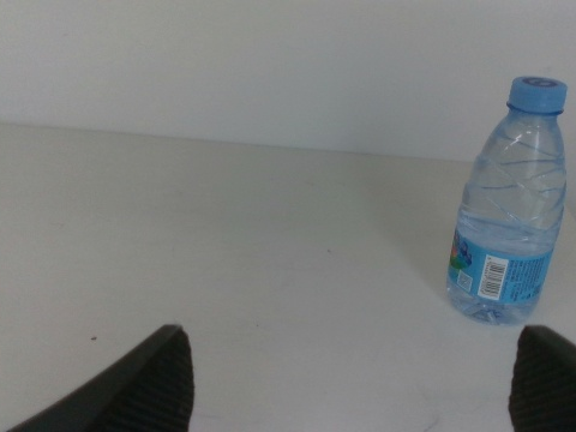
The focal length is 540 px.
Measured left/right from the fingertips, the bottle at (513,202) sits 11.0 cm to the right.
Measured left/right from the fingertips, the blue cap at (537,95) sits 11.4 cm to the right.
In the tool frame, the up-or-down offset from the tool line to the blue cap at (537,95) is 2.6 cm up.
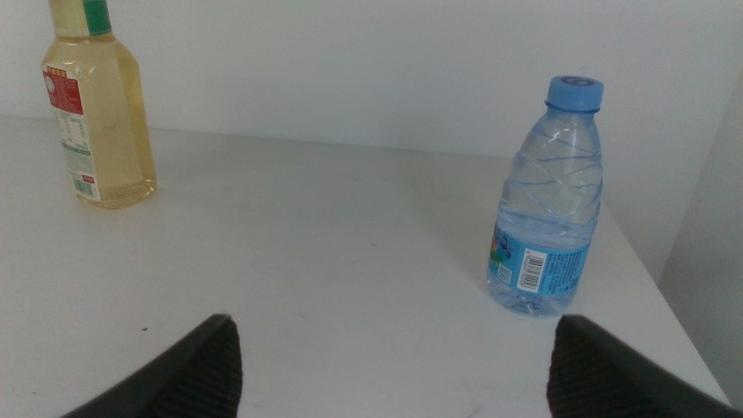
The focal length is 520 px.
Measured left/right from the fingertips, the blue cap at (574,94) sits 11.3 cm to the right.
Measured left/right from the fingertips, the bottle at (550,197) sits 10.9 cm to the right.
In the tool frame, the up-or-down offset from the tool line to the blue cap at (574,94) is 2.5 cm up.
